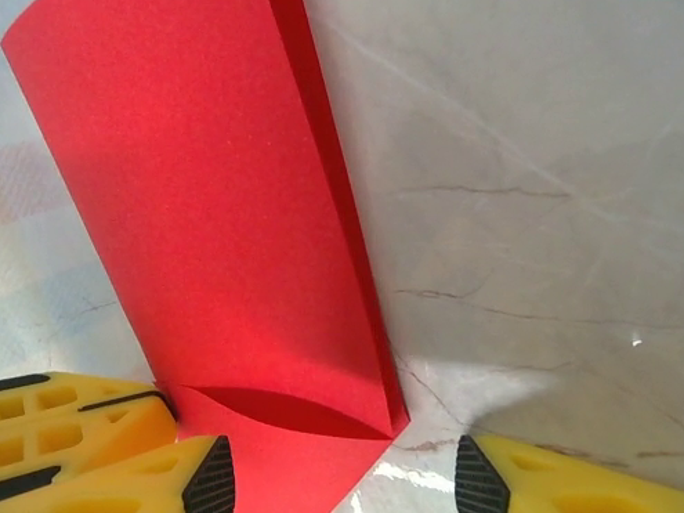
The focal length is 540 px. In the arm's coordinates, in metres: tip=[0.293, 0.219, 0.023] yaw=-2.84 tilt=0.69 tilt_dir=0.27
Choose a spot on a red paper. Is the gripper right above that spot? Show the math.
Red paper: at (166, 68)
Going straight down, the gripper lands at: (381, 428)
Gap right in the picture ≈ -0.049 m
Gap up in the picture ≈ 0.061 m
Picture right, in the arm's axes = (cos(yaw), sin(yaw)) = (cos(-2.84), sin(-2.84)) = (-0.955, -0.297)
Picture up, in the arm's axes = (-sin(yaw), cos(yaw)) = (0.297, -0.955)
Move = gap right × picture right + gap up × picture up = -0.049 × (-0.955, -0.297) + 0.061 × (0.297, -0.955) = (0.065, -0.044) m
Goal = tip + move = (0.293, 0.219) + (0.065, -0.044) = (0.358, 0.175) m
Length of the move = √(0.065² + (-0.044)²) = 0.078 m
Lined up (within 0.02 m)? 0.078 ≥ 0.02, so no
